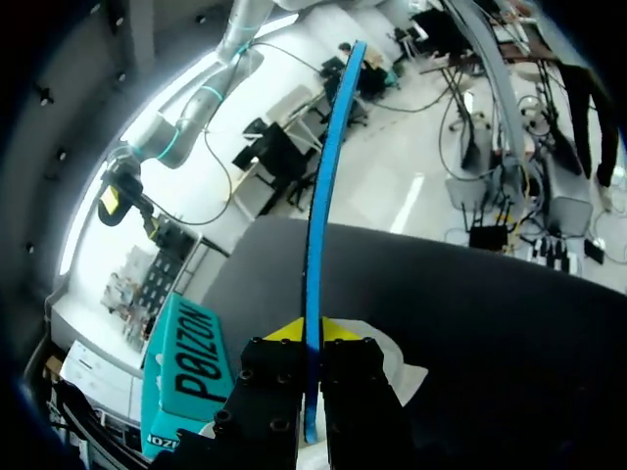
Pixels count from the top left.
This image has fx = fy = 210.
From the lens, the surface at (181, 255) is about 2.18m away.
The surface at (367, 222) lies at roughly 1.53m from the camera.
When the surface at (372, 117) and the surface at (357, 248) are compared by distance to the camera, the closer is the surface at (357, 248).
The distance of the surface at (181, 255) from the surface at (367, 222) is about 2.18m.
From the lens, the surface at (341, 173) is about 2.27m away.
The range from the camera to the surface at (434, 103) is 1.80m.
